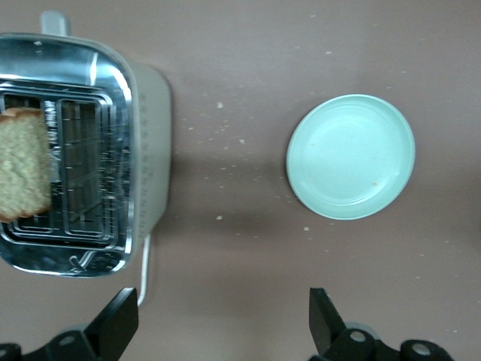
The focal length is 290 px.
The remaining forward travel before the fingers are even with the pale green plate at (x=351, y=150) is 308 millimetres.
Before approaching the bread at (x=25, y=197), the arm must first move 203 millimetres left and 38 millimetres up.
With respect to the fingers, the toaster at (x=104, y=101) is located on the left.
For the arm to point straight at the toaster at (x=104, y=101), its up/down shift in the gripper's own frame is 129 millimetres up.
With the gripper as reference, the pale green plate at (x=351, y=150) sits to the right.
